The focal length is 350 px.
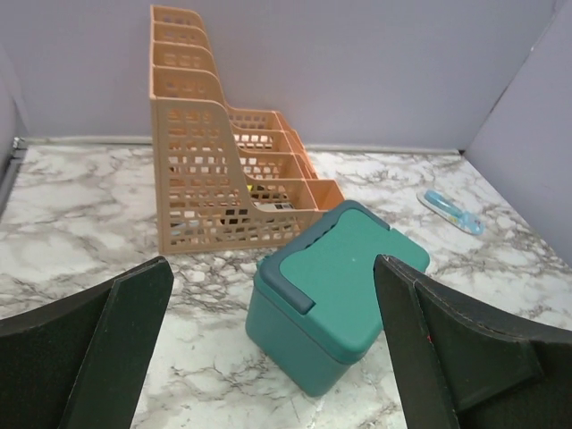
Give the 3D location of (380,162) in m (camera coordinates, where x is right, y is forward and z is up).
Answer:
(0.238, 0.918, 0.149)

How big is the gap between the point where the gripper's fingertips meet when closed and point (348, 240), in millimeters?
325

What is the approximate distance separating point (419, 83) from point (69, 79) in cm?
77.4

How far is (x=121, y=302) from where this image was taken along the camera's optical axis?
0.339 ft

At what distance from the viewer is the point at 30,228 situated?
54.9cm

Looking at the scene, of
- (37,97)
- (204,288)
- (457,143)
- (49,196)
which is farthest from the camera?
(457,143)

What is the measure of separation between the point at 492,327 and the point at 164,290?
0.114 metres

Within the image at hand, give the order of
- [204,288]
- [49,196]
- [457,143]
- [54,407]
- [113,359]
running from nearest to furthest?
[54,407]
[113,359]
[204,288]
[49,196]
[457,143]

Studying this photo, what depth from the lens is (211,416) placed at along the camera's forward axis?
0.421 m

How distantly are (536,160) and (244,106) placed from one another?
74.6cm

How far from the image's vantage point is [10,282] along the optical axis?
481 mm

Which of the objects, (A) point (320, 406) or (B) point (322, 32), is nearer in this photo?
(A) point (320, 406)

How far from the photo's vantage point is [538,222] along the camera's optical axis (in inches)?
34.63

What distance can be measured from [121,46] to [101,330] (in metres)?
0.691

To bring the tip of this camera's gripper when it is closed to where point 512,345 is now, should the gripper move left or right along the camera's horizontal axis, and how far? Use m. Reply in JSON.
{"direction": "right", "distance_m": 0.046}

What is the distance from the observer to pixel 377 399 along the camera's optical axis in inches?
18.88

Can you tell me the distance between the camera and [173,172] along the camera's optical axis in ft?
1.510

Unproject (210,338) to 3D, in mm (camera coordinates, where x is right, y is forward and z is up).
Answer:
(-110, 489, -167)

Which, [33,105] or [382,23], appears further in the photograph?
[382,23]

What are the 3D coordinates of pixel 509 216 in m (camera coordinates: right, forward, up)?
(0.554, 0.872, 0.006)

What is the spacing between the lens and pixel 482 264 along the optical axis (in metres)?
0.721

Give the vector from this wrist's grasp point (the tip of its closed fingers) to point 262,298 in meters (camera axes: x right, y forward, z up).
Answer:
(-0.025, 0.263, -0.074)

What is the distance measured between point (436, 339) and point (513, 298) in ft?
2.341

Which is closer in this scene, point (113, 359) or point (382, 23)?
point (113, 359)

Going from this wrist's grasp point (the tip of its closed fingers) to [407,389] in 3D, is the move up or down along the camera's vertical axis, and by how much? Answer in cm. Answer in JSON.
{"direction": "down", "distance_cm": 3.6}

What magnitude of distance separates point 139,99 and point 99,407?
73.5 centimetres

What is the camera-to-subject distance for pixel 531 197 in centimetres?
89.8
